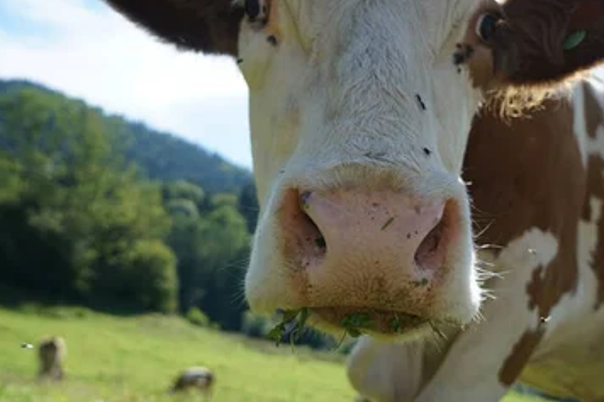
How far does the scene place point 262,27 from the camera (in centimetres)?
278

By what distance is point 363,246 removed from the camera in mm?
1754

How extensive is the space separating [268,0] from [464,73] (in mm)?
747

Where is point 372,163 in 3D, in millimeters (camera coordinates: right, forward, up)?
(174, 1866, 92)

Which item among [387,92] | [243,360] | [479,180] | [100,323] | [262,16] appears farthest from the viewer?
[100,323]

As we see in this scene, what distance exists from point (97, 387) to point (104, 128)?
4637cm

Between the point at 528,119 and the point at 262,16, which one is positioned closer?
the point at 262,16

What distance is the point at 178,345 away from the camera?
36839mm

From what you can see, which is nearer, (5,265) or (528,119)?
(528,119)

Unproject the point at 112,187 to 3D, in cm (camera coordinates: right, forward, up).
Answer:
(-1485, 6079, 103)

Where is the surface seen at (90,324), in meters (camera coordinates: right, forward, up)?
(-10.96, 39.88, -6.46)

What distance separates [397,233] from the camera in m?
1.77

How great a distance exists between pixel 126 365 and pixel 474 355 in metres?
26.3

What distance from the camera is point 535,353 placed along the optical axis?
12.6 ft

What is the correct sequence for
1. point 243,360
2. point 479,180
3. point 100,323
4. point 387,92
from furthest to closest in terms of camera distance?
point 100,323 > point 243,360 > point 479,180 > point 387,92

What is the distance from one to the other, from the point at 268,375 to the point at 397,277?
28144mm

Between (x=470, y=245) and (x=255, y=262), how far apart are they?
1.93ft

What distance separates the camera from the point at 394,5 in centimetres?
243

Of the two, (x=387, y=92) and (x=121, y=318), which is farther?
(x=121, y=318)

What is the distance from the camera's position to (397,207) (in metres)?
1.79

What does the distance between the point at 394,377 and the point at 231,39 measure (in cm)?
174

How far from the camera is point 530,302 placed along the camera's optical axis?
10.9 ft

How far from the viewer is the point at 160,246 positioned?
6006 cm
